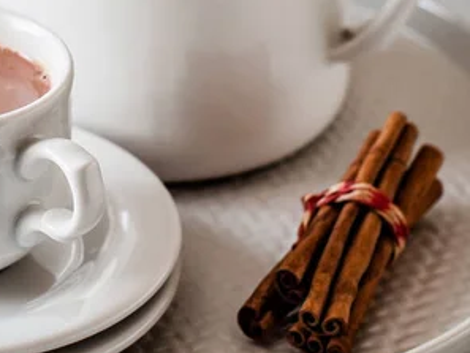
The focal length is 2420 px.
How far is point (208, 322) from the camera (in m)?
0.634
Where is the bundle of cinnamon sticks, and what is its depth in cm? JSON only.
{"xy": [347, 249], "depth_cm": 63.8}
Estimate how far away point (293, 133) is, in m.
0.695
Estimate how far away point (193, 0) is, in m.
0.659
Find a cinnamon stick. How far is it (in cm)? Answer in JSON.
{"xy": [348, 222], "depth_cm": 64.2}
